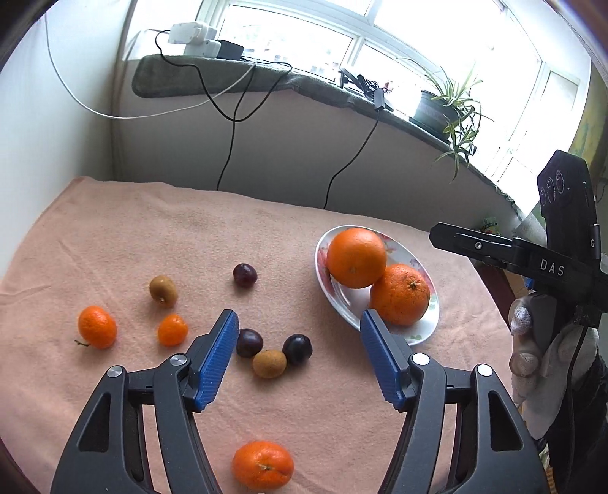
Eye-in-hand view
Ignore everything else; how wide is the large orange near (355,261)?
The true width of the large orange near (355,261) is 6.2 cm.
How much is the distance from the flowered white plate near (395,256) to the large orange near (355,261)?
The straight-line distance between the flowered white plate near (395,256) and the large orange near (355,261) is 13.4 cm.
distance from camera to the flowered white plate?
The camera sees the flowered white plate at a depth of 32.2 cm.
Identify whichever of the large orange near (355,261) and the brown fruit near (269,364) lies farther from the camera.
In this photo, of the large orange near (355,261) and the brown fruit near (269,364), the more distant one is the large orange.
